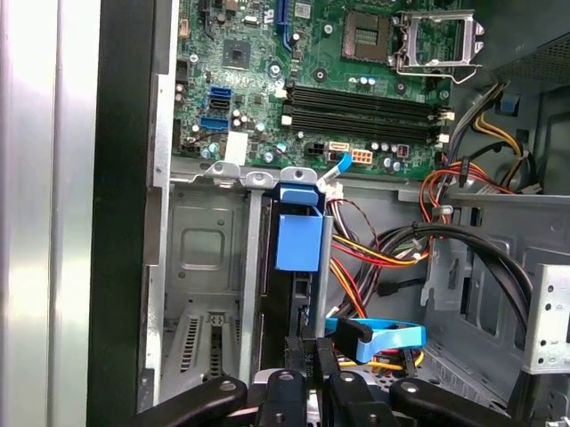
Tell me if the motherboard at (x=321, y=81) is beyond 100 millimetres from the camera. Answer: yes
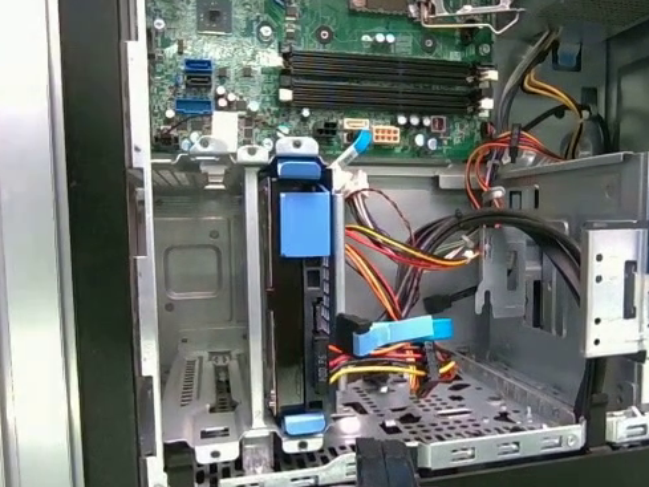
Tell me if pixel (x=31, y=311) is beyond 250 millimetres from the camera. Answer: yes
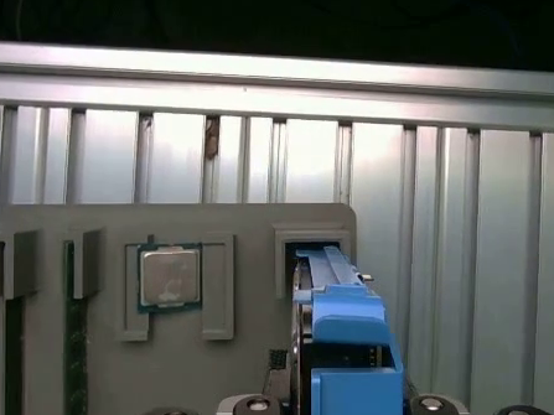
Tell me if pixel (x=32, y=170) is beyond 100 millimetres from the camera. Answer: yes
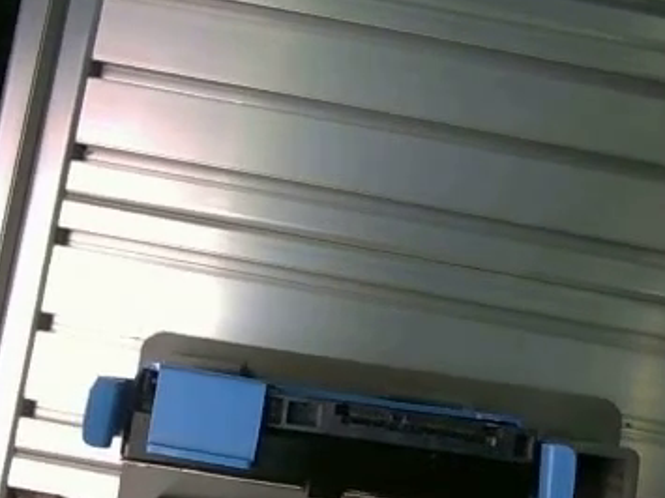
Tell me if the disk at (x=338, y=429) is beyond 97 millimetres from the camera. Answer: yes
